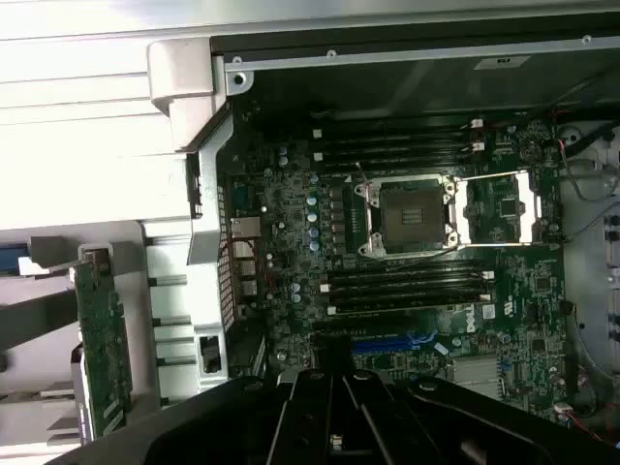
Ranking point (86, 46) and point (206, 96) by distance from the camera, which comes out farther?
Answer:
point (86, 46)
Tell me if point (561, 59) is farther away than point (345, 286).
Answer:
no
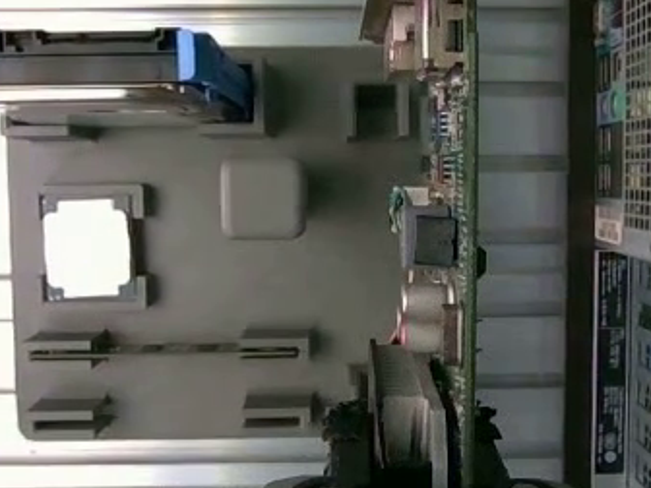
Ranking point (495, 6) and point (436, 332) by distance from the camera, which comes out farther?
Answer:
point (495, 6)
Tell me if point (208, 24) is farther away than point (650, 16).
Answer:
yes
